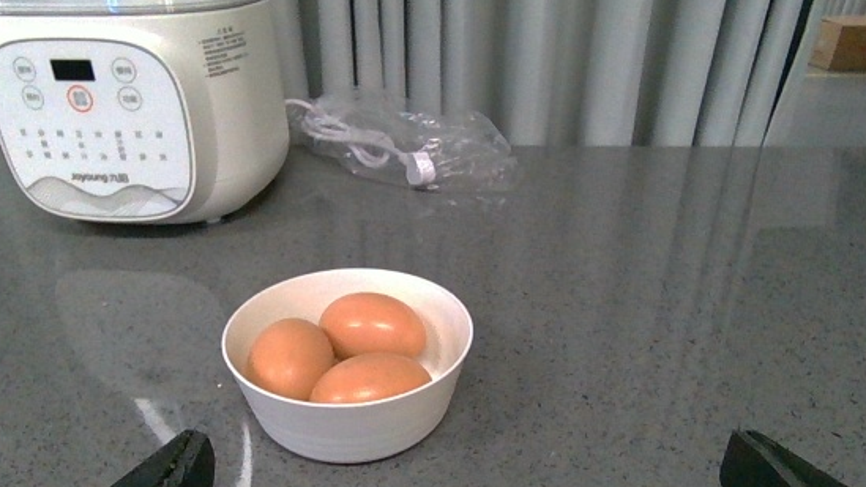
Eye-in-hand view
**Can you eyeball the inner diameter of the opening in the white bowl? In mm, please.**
about 110 mm

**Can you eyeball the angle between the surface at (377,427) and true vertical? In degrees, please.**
about 15°

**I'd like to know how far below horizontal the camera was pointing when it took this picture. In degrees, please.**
about 25°

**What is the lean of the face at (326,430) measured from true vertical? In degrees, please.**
about 15°

